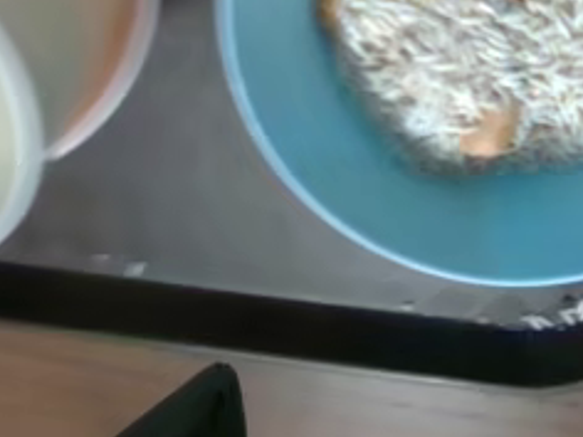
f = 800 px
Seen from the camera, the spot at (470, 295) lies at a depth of 24.6cm.
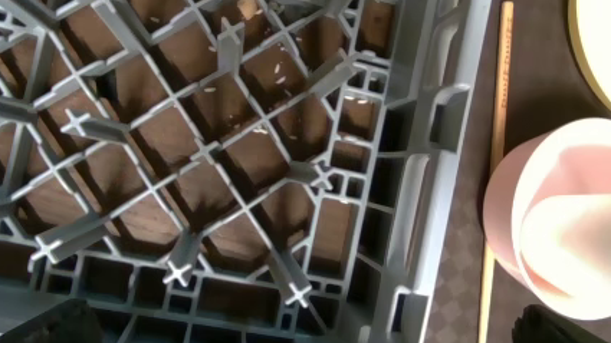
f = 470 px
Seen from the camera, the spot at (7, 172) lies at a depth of 25.5cm.
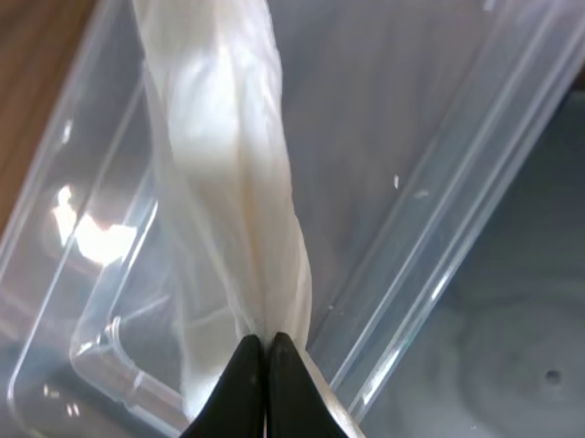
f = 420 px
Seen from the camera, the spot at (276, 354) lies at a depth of 8.5cm.
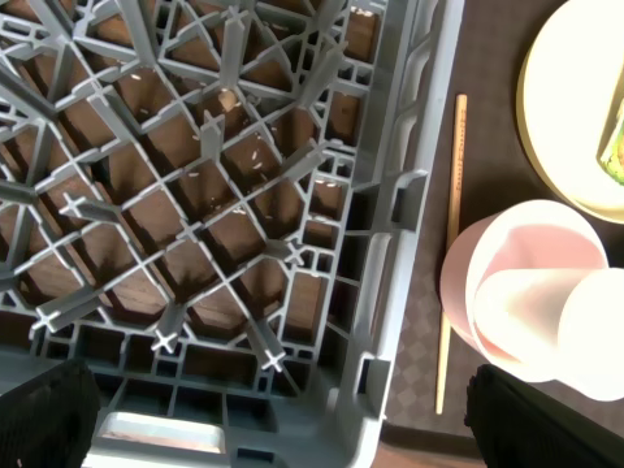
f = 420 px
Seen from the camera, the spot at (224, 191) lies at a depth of 28.9cm.
